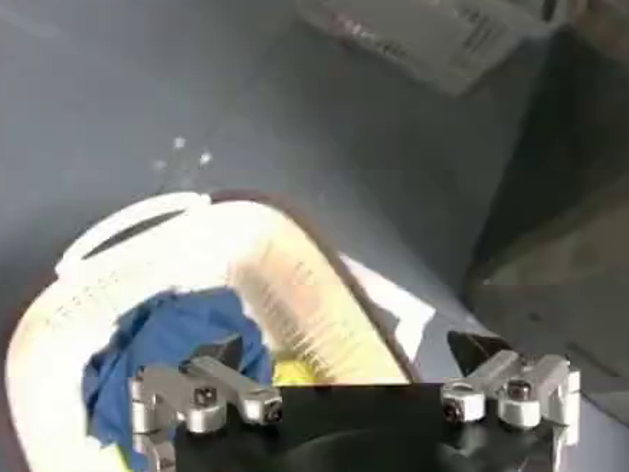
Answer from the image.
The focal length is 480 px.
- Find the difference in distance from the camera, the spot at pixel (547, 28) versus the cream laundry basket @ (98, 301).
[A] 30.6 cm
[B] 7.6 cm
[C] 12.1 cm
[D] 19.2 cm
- [D] 19.2 cm
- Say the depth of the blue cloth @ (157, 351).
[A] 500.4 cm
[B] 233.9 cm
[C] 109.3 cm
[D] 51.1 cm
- [D] 51.1 cm
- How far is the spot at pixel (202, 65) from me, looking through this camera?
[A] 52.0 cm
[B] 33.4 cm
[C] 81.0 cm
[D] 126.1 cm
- [C] 81.0 cm
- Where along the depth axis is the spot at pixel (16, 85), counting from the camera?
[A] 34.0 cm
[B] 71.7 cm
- [B] 71.7 cm
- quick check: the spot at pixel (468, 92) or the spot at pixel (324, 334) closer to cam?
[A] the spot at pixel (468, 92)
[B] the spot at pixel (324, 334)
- [B] the spot at pixel (324, 334)
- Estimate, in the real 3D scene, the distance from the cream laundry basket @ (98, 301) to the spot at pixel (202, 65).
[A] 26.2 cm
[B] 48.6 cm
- [B] 48.6 cm
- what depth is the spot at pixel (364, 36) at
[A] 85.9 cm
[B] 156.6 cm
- [A] 85.9 cm
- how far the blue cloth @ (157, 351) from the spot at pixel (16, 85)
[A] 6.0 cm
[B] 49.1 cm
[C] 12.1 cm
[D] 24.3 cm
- [B] 49.1 cm
